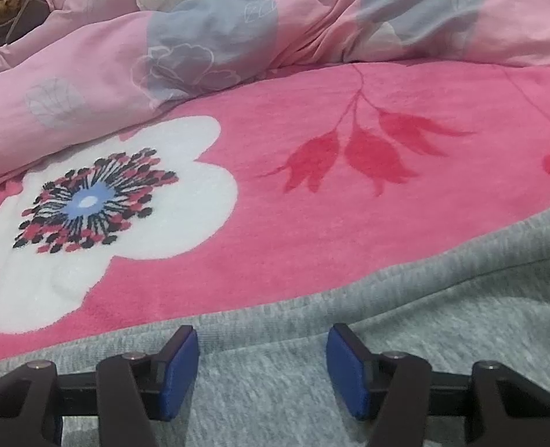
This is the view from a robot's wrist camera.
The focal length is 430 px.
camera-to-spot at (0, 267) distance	25.9 cm
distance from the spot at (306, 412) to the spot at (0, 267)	24.0 cm
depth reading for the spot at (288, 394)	14.1 cm
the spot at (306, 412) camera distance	13.4 cm
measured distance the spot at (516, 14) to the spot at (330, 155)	27.4 cm
